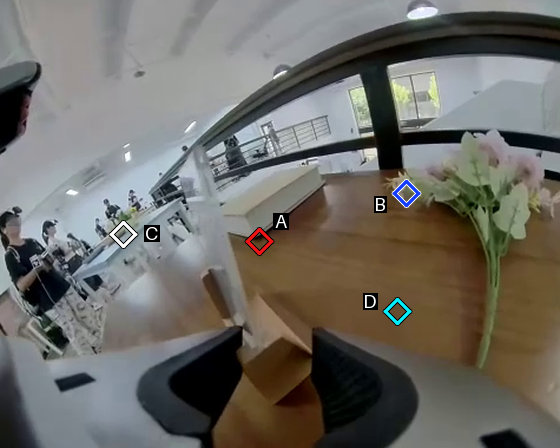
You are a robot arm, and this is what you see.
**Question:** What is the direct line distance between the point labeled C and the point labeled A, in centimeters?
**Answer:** 154.6

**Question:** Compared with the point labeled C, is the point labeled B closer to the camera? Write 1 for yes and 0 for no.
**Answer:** 1

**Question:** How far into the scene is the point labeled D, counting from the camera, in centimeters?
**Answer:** 10.8

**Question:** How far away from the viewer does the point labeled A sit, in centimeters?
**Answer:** 28.0

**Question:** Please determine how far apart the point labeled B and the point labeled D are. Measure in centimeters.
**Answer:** 17.5

